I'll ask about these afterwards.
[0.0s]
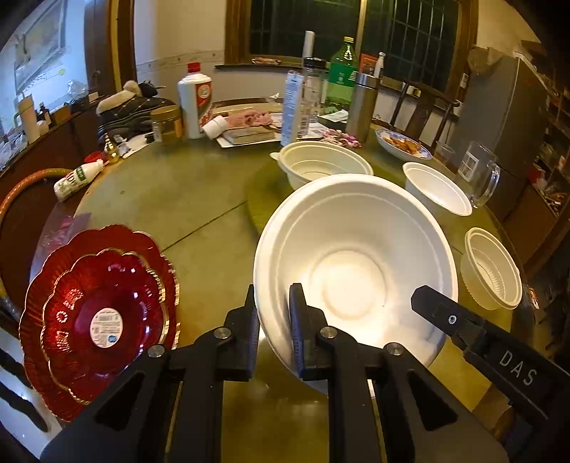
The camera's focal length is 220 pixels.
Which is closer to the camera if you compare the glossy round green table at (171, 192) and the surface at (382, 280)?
the surface at (382, 280)
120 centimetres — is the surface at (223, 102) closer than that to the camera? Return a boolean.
true
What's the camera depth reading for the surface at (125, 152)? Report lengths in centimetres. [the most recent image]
45.5 centimetres
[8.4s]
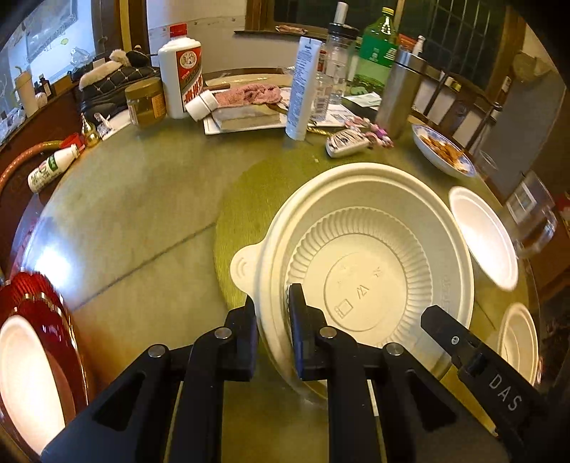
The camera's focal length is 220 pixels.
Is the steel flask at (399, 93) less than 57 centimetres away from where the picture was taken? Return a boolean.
true
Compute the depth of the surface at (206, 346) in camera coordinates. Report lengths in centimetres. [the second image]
6.8 centimetres
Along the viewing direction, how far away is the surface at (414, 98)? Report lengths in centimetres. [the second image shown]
29.6 centimetres
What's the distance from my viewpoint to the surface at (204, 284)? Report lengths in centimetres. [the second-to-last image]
24.4 centimetres
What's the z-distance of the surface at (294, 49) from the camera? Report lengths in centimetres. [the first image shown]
121.2 centimetres
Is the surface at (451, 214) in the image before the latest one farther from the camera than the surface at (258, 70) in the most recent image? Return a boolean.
false
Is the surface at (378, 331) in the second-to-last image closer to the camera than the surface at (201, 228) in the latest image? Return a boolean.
true
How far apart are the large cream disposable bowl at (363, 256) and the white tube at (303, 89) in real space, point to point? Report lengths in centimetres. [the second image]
23.3 centimetres
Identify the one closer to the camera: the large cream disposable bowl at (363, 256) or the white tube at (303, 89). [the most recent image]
the large cream disposable bowl
